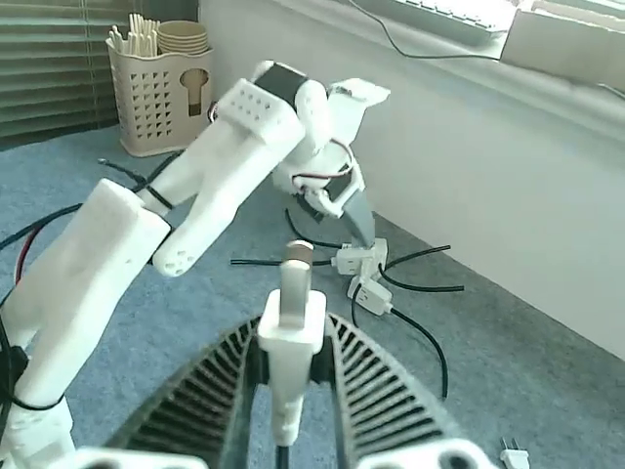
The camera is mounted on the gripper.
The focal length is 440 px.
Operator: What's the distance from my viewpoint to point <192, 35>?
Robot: Approx. 79.2 centimetres.
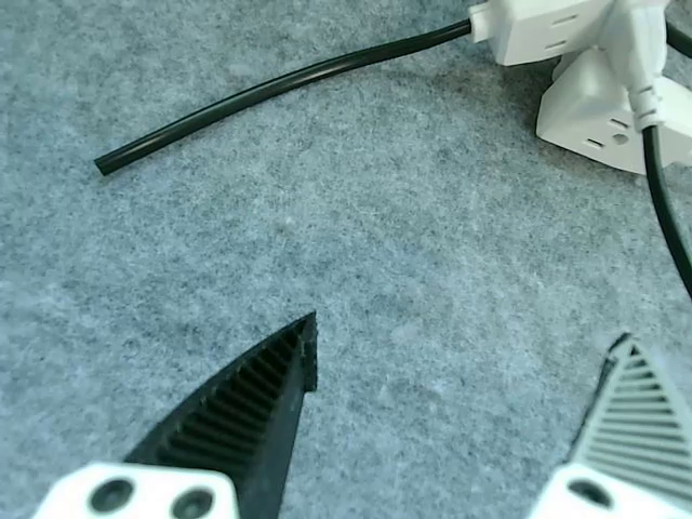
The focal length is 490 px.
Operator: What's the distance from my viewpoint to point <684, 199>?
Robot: Approx. 18.7 centimetres.
